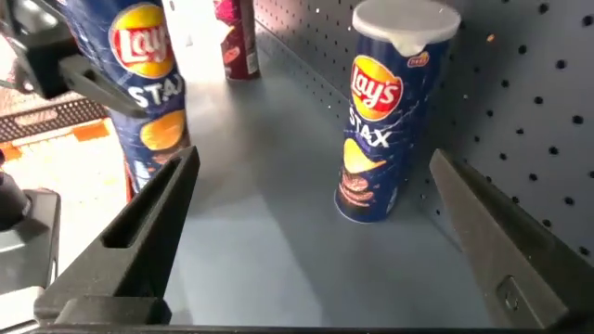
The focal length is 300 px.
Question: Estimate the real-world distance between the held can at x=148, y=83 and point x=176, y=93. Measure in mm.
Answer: ~26 millimeters.

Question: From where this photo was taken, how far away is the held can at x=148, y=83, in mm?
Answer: ~228 millimeters.

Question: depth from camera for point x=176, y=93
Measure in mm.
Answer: ~250 millimeters.

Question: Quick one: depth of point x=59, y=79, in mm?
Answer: ~248 millimeters.

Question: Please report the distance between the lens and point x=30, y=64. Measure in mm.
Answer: ~233 millimeters.

